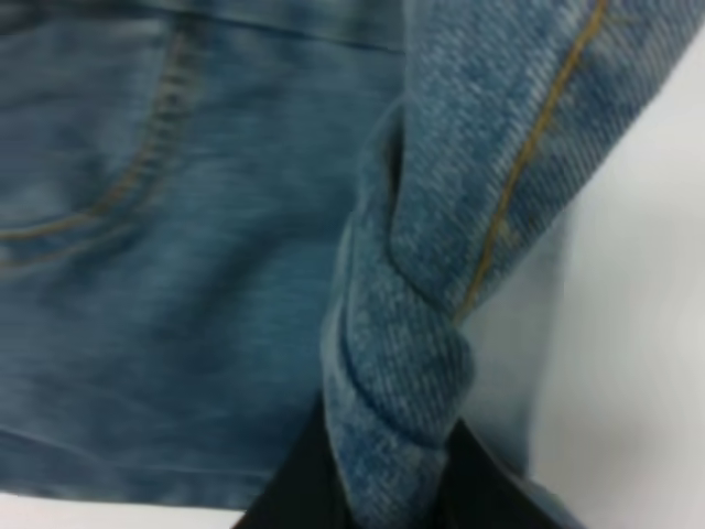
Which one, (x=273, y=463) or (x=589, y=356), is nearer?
(x=273, y=463)

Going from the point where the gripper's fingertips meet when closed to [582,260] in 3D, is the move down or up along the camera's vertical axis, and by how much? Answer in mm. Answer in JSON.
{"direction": "up", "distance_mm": 34}

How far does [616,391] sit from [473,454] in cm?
23.1

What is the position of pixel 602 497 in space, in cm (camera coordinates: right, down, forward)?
(11.6, 10.5, 30.9)

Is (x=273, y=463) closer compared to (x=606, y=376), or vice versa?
(x=273, y=463)

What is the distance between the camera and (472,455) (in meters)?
0.092

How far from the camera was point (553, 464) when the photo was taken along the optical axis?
0.977ft

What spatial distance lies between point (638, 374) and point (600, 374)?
2.0cm

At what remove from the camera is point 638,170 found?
10.88 inches

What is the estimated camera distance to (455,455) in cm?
9.2

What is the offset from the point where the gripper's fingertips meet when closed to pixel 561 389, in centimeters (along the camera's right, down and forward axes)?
(8.6, 2.1, 16.9)

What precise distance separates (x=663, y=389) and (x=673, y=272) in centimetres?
5.5

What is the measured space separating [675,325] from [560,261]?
0.072m

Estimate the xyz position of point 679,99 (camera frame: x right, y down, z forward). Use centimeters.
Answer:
(13.4, -6.9, 27.3)

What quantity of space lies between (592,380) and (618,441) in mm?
36

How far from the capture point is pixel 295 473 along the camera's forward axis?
88 mm

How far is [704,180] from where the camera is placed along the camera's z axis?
0.942 feet

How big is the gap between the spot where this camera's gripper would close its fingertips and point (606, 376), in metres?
0.206

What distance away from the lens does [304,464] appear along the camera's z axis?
0.297 feet

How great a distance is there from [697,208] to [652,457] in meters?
0.116

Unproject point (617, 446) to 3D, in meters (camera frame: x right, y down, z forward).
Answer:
(0.121, 0.081, 0.305)

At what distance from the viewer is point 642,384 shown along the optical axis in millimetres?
301

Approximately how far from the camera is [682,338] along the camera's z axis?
302mm

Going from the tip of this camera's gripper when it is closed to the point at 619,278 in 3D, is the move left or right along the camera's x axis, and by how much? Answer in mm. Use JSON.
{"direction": "right", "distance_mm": 110}
